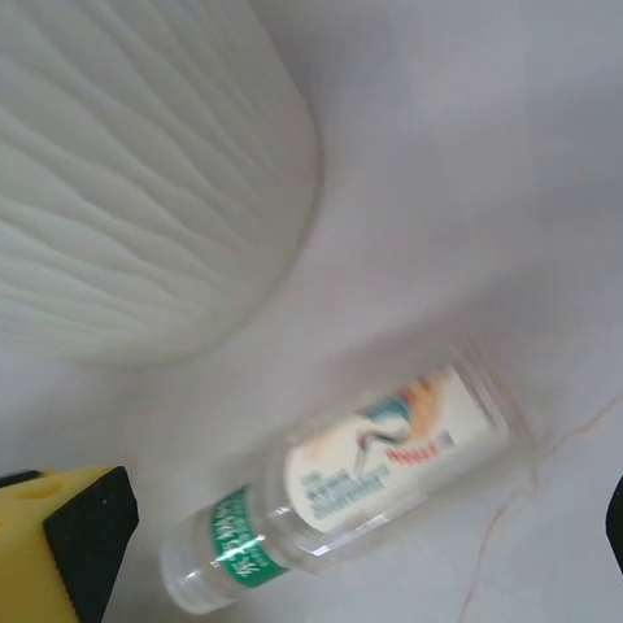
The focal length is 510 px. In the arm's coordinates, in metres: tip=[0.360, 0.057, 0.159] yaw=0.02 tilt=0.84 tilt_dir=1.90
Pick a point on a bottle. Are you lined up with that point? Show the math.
Bottle: pixel (366, 474)
Where the gripper would land if lowered straight down: (475, 486)
Offset right in the picture ≈ -0.030 m
Offset up in the picture ≈ 0.005 m
Picture right, in the arm's axes = (cos(yaw), sin(yaw)) = (cos(0.02), sin(0.02)) = (1.000, 0.020)
Picture up, in the arm's axes = (-sin(yaw), cos(yaw)) = (-0.020, 1.000)
Move = offset right * picture right + offset up * picture up = -0.030 * (1.000, 0.020) + 0.005 * (-0.020, 1.000) = (-0.030, 0.004) m
Target = tip + move = (0.360, 0.057) + (-0.030, 0.004) = (0.330, 0.061) m
Distance to move = sqrt((-0.030)^2 + 0.004^2) = 0.030 m
Lined up (within 0.02 m)? 0.030 >= 0.02, so no
